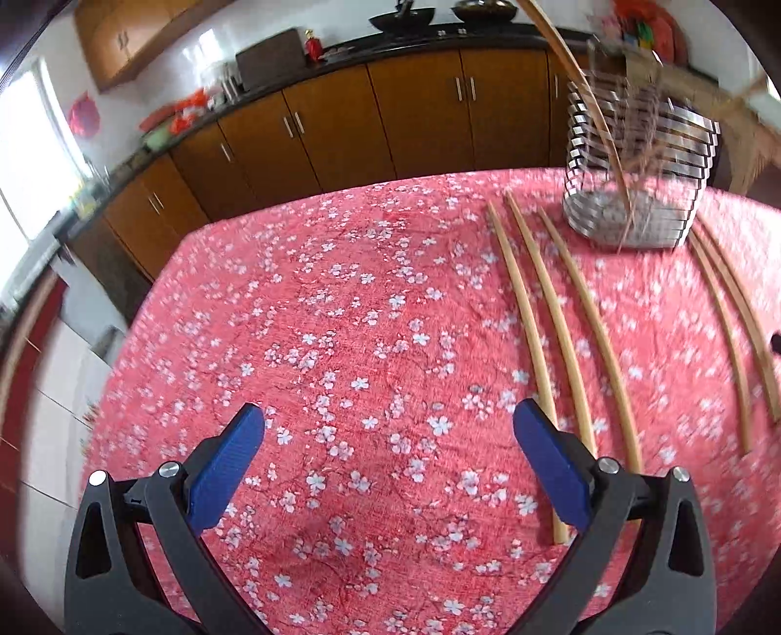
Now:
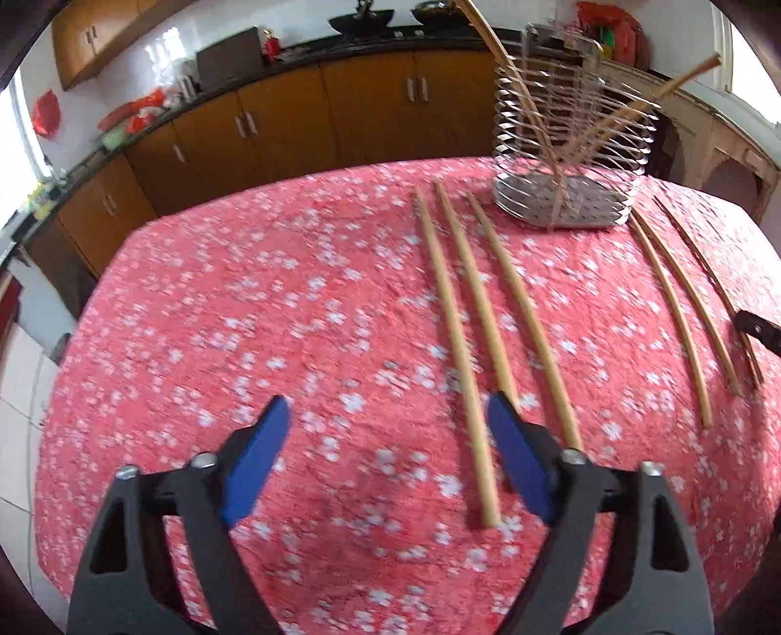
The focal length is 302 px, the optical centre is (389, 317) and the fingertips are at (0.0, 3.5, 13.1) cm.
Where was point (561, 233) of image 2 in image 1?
[629, 254]
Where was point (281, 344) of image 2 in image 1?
[364, 364]
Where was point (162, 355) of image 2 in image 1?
[231, 368]
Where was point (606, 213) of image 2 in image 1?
[669, 234]
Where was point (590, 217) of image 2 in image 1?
[654, 238]
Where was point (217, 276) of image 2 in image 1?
[287, 288]
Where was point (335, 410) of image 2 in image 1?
[422, 433]
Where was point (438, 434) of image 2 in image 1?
[519, 456]
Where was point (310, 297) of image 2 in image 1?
[391, 315]
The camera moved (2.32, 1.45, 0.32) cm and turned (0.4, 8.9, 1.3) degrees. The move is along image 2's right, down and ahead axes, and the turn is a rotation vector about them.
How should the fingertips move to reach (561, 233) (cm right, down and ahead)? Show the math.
Same point in image 1: (629, 254)
Lens distortion: too large to triangulate
Depth ≈ 21.7 cm
Right of the camera ≈ 14.4 cm
Down from the camera ≈ -7.1 cm
Offset = (right, down, depth) − fingertips = (14.4, -7.1, 21.7) − (0.0, 3.5, 13.1) = (14.4, -10.6, 8.6) cm
Between the fingers? no
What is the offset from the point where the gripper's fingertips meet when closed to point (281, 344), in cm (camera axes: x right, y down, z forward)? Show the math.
Same point in image 1: (364, 364)
Lens distortion: too large to triangulate
Depth ≈ 17.9 cm
Right of the camera ≈ -6.7 cm
Down from the camera ≈ 1.7 cm
Offset = (right, down, depth) − fingertips = (-6.7, 1.7, 17.9) − (0.0, 3.5, 13.1) = (-6.7, -1.8, 4.8) cm
Between the fingers? no
